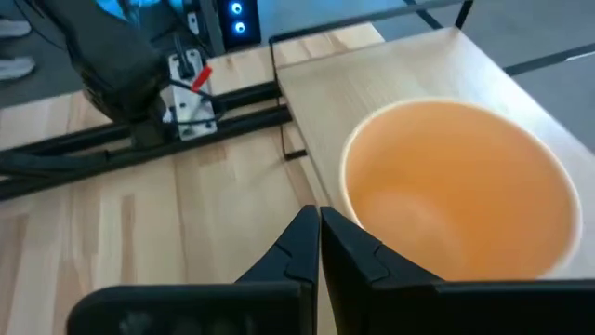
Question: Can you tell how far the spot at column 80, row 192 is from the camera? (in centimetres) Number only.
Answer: 39.6

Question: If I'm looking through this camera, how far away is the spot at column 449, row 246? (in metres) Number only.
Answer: 0.167

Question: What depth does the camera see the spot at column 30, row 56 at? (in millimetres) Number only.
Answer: 1820

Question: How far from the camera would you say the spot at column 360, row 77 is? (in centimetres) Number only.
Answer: 27.9

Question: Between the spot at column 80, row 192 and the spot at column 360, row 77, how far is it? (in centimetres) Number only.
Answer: 38.1

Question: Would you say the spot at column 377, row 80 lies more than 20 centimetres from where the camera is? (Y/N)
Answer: Y

